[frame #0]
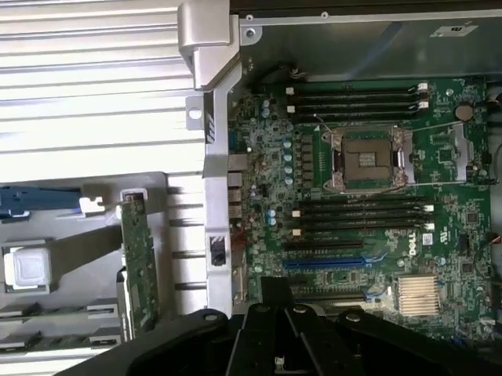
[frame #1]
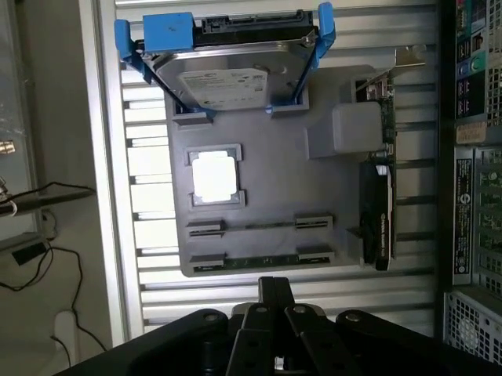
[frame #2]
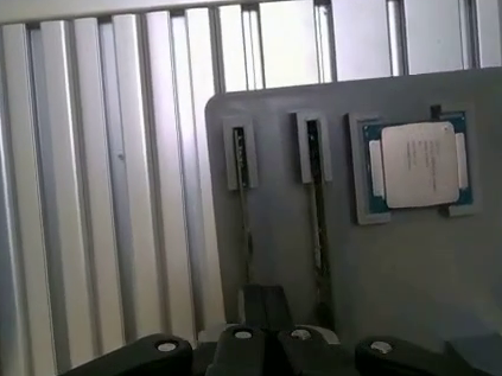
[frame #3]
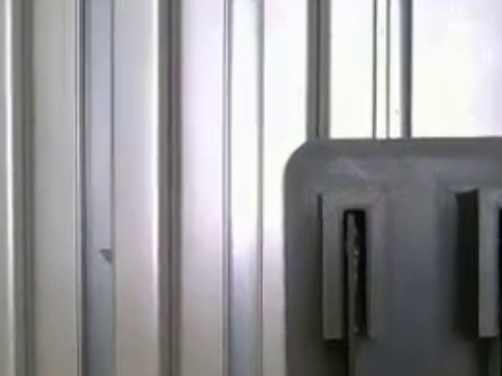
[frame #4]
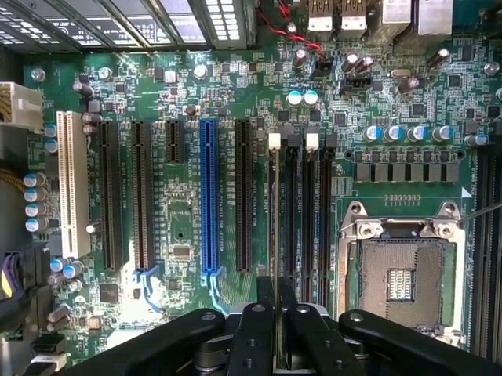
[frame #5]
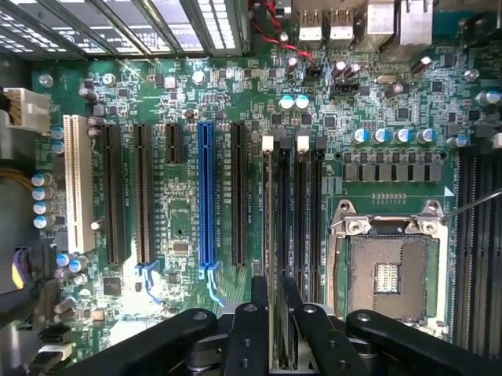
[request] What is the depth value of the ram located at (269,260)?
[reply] 19.8 cm
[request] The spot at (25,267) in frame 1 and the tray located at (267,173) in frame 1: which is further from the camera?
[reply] the spot at (25,267) in frame 1
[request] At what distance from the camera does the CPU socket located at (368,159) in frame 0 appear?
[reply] 35.3 cm
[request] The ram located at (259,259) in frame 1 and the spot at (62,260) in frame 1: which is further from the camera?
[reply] the spot at (62,260) in frame 1
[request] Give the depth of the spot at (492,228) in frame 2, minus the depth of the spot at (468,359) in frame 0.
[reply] 18.1 cm
